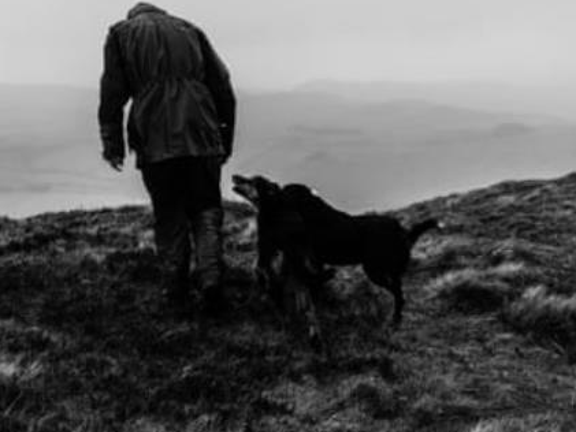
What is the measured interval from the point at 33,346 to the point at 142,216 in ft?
33.0

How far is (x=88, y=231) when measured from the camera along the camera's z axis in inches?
506

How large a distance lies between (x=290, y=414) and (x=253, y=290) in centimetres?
328

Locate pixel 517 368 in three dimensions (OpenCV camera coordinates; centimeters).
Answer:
(223, 147, 659)

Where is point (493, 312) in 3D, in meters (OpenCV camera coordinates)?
(2.56, 1.20, 8.43)

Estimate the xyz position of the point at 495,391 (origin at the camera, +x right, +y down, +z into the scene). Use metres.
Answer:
(1.79, 1.51, 5.87)

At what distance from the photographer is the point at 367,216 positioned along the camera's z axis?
24.9 ft

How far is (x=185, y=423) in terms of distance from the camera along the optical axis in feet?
15.9

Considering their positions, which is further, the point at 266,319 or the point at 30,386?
the point at 266,319

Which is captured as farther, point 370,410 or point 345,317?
point 345,317

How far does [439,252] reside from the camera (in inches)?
477

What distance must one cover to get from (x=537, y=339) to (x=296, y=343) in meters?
2.83

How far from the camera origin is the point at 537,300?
8.25m

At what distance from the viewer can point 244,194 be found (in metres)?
7.23

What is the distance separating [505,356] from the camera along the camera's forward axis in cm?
695

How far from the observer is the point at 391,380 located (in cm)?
596

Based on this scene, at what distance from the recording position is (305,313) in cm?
689

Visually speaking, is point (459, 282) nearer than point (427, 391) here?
No

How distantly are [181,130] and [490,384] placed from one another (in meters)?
3.80

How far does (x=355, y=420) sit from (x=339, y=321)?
243 centimetres

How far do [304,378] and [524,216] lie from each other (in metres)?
14.0

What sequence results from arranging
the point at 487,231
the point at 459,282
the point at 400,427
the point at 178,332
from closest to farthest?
the point at 400,427, the point at 178,332, the point at 459,282, the point at 487,231

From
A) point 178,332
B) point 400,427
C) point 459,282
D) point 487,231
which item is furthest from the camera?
point 487,231
